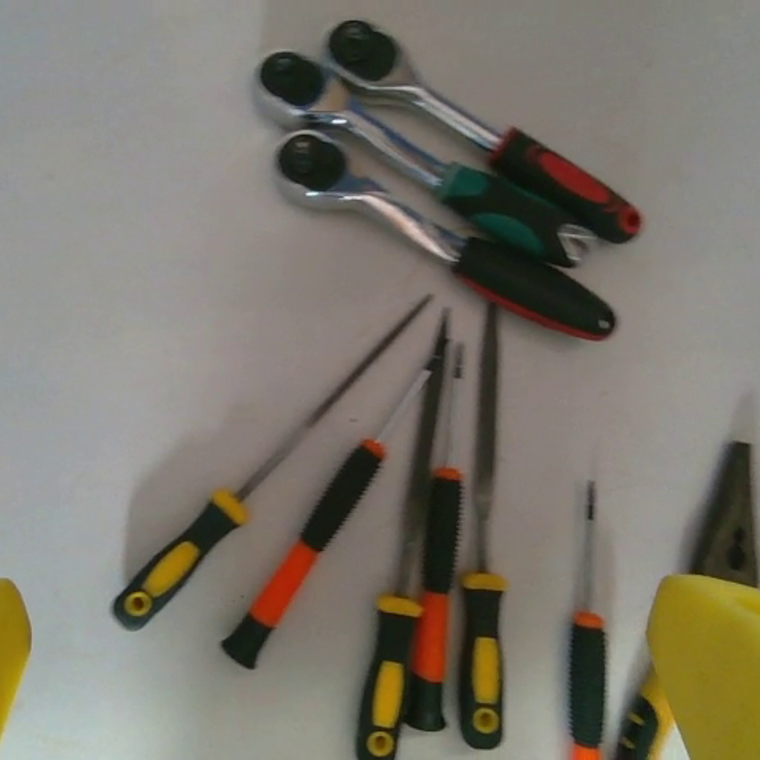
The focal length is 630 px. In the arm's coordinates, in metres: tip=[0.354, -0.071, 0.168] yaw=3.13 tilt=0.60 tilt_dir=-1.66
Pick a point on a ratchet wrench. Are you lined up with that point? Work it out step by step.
Ratchet wrench: at (363, 56)
Spot straight below the gripper: (318, 529)
Gap right in the image ≈ 0.021 m
Gap up in the image ≈ 0.186 m
Image right, in the arm's axes = (cos(yaw), sin(yaw)) = (cos(3.13), sin(3.13)) = (-1.000, 0.012)
Image up, in the arm's axes = (-sin(yaw), cos(yaw)) = (-0.012, -1.000)
Move = gap right · image right + gap up · image up = 0.021 · (-1.000, 0.012) + 0.186 · (-0.012, -1.000) = (-0.023, -0.186) m
Goal = tip + move = (0.354, -0.071) + (-0.023, -0.186) = (0.331, -0.257) m
Length of the move = √((-0.023)² + (-0.186)²) = 0.187 m
Lined up (within 0.02 m)? 0.187 ≥ 0.02, so no
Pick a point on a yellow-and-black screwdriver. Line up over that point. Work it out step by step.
Yellow-and-black screwdriver: at (170, 569)
Spot straight below the gripper: (318, 529)
Gap right in the image ≈ -0.054 m
Gap up in the image ≈ -0.013 m
Image right, in the arm's axes = (cos(yaw), sin(yaw)) = (cos(3.13), sin(3.13)) = (-1.000, 0.012)
Image up, in the arm's axes = (-sin(yaw), cos(yaw)) = (-0.012, -1.000)
Move = gap right · image right + gap up · image up = -0.054 · (-1.000, 0.012) + (-0.013) · (-0.012, -1.000) = (0.054, 0.012) m
Goal = tip + move = (0.354, -0.071) + (0.054, 0.012) = (0.408, -0.059) m
Length of the move = √(0.054² + 0.012²) = 0.055 m
Lined up before the move (within 0.02 m)? 0.055 ≥ 0.02, so no
